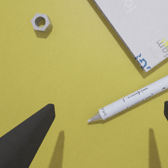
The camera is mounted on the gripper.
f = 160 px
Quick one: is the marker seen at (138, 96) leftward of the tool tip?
no

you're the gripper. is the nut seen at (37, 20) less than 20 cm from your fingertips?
yes

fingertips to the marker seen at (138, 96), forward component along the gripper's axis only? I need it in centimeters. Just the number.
3.2

